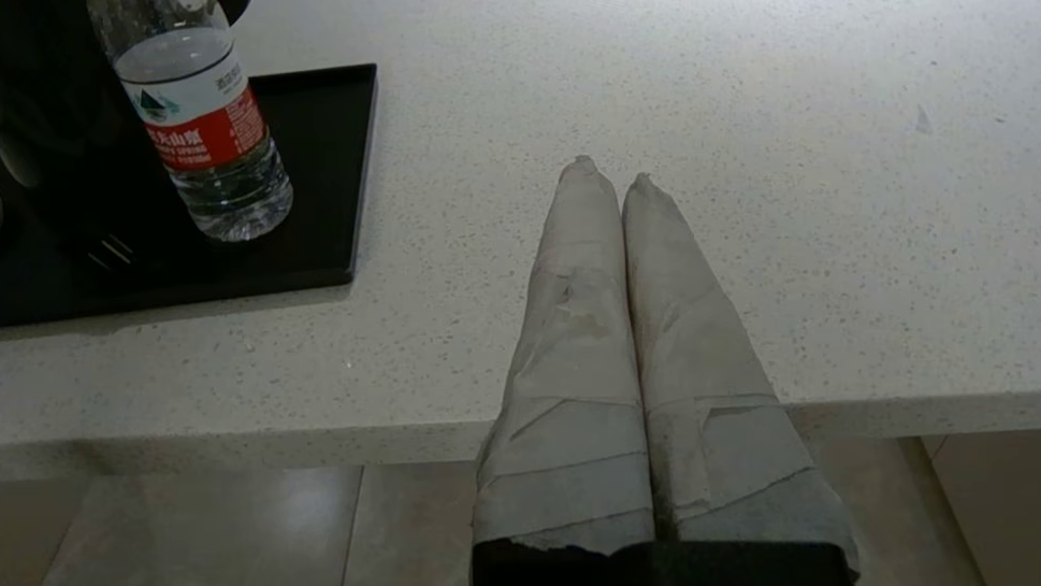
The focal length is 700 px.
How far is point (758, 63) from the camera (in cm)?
58.4
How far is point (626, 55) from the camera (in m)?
0.602
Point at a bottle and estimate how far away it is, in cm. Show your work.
Location: (157, 15)
Opposite edges: (119, 78), (227, 25)
Apparent span = √((227 - 119)² + (78 - 25)²) = 120 px
Physical span ≈ 6.3 cm
Distance from the camera = focal length · physical span / apparent span = 700 · 6.3 / 120 = 36.8 cm
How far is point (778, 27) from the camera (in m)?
0.628
